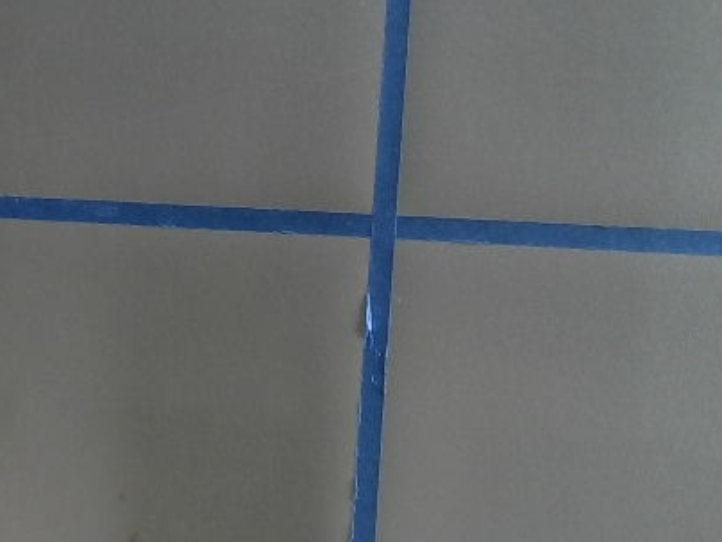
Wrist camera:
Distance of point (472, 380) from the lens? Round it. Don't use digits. thirty-five centimetres
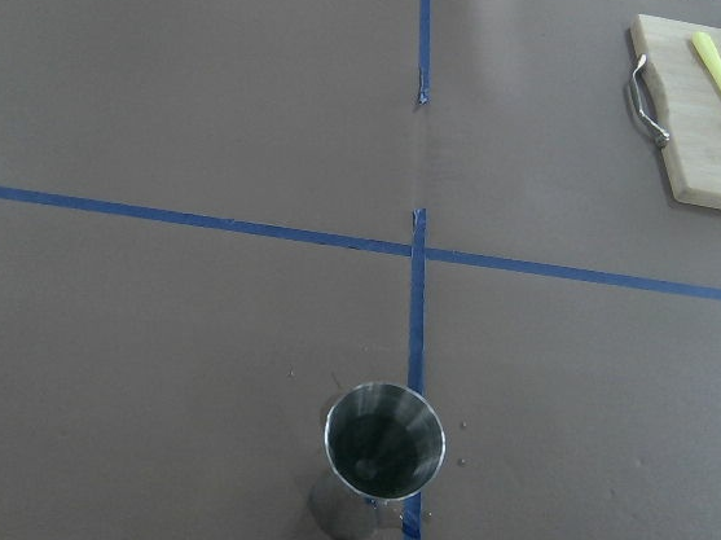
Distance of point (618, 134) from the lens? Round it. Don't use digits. fifty-three centimetres
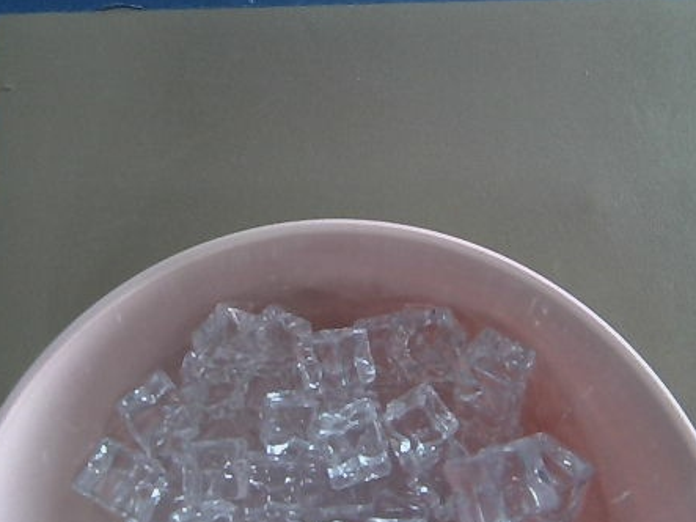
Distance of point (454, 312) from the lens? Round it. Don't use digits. twenty-three centimetres
